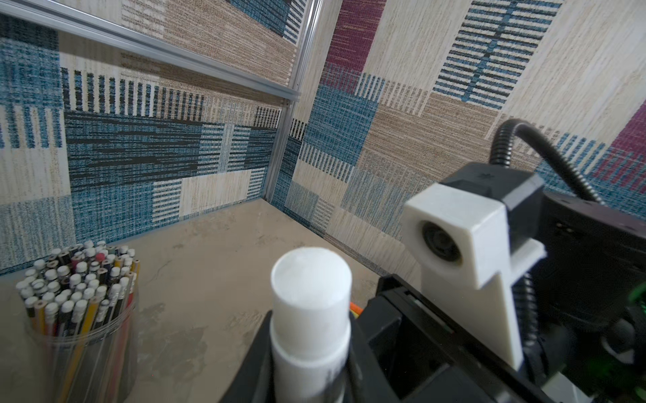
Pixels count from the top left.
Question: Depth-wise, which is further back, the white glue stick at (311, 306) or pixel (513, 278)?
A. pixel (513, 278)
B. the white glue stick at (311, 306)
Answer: A

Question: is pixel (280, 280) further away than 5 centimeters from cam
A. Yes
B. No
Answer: A

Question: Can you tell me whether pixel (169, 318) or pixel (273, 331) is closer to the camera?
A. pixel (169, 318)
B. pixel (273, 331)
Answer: B

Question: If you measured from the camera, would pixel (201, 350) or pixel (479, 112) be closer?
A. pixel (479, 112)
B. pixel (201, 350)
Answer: B

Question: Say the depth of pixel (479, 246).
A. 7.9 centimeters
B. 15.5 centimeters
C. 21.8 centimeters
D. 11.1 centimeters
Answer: A

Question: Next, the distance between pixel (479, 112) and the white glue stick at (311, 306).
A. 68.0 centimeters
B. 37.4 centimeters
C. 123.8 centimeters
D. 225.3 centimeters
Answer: A

